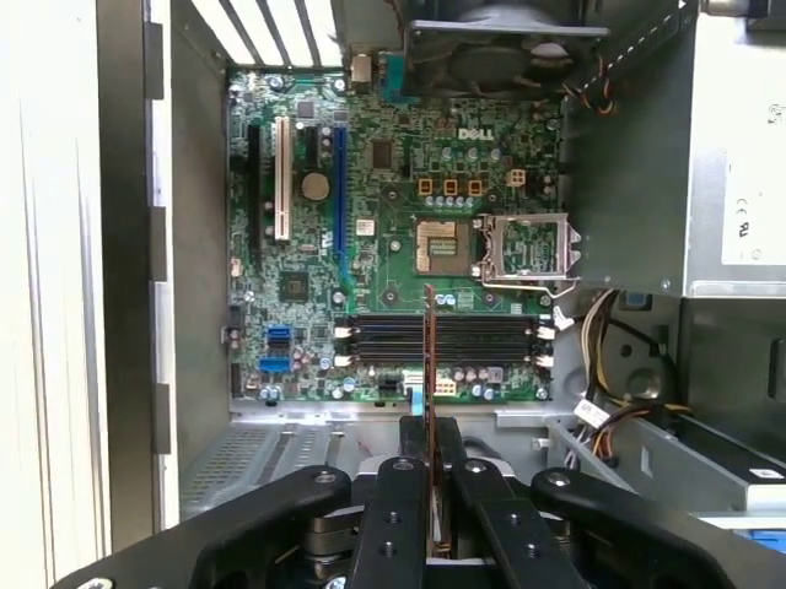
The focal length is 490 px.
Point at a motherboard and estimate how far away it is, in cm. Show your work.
Location: (372, 193)
Endpoints: (395, 402), (400, 59)
Size in pixels = √((400 − 395)² + (402 − 59)²) = 343 px
Actual size ≈ 24.4 cm
Depth = focal length × actual size / size in pixels = 490 × 24.4 / 343 = 34.9 cm
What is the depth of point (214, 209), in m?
0.33
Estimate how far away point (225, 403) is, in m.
0.36
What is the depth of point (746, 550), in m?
0.08
